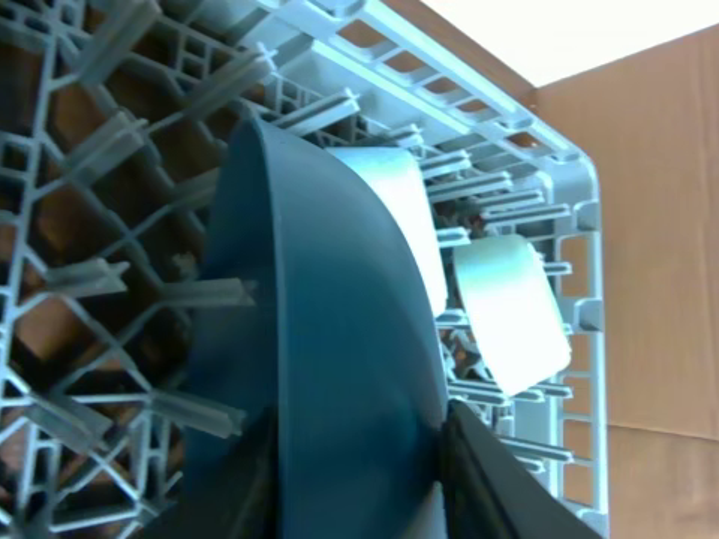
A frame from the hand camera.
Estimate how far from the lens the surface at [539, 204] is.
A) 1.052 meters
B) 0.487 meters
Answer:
B)
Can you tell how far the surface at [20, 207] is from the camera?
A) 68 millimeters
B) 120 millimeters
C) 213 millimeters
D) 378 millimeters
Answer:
C)
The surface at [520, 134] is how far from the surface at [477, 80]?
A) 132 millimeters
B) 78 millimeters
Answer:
A)
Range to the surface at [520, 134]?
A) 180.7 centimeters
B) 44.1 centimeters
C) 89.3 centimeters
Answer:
B)
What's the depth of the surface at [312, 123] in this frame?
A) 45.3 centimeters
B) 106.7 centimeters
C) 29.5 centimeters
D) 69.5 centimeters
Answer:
C)
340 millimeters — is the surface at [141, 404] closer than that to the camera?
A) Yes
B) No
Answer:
A)
